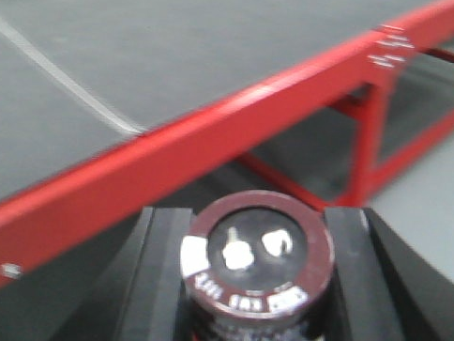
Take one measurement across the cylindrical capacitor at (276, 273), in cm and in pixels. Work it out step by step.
Physical size ≈ 3.0 cm
Edges: (182, 273), (331, 273)
Size in the image = 331 - 182 = 149 px
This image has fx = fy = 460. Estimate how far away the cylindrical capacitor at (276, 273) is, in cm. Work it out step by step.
Distance = focal length * physical size / size in the image = 460 * 3.0 / 149 = 9.3 cm
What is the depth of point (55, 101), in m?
0.738
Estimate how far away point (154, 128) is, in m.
0.661
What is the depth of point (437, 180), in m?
1.819
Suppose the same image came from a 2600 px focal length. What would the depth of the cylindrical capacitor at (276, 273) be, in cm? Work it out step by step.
Distance = focal length * physical size / size in the image = 2600 * 3.0 / 149 = 52.3 cm
